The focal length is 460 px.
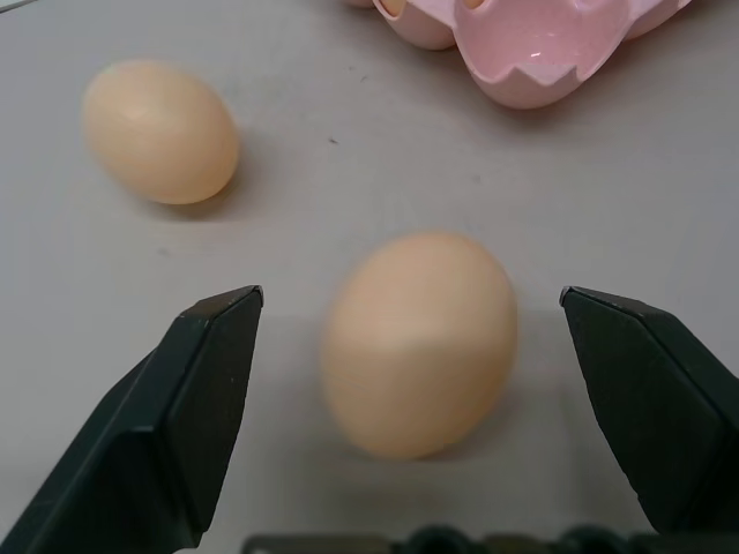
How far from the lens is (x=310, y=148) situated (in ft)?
0.496

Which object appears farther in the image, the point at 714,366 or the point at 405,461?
the point at 405,461

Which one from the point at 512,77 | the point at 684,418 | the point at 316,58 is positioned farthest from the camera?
the point at 316,58

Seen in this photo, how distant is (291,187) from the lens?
0.469ft

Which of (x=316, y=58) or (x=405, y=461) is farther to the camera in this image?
(x=316, y=58)

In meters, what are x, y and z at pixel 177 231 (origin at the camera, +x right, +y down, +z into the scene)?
(-0.057, -0.014, 0.136)

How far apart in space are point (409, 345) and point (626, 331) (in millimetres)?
38

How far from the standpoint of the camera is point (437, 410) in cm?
8.3

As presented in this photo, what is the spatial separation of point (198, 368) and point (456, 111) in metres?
0.125

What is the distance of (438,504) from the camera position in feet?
0.302

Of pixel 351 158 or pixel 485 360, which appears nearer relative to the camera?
pixel 485 360

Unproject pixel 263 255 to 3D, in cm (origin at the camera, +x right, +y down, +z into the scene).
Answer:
(-3.0, -0.7, 12.9)

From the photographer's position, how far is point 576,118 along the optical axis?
14.9 centimetres

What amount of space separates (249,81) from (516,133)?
0.100m

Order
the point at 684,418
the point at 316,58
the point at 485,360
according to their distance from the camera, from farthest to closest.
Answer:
1. the point at 316,58
2. the point at 485,360
3. the point at 684,418

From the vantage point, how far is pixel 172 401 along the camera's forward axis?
0.061m

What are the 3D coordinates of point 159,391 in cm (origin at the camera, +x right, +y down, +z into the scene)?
(-2.9, 1.5, 6.2)

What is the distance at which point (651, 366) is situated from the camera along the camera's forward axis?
7.1cm

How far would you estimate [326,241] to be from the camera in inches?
5.15

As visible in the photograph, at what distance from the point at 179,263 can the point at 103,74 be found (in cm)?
5.5

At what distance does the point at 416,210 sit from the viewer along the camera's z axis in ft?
0.443

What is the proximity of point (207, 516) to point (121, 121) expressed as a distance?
3.85 inches
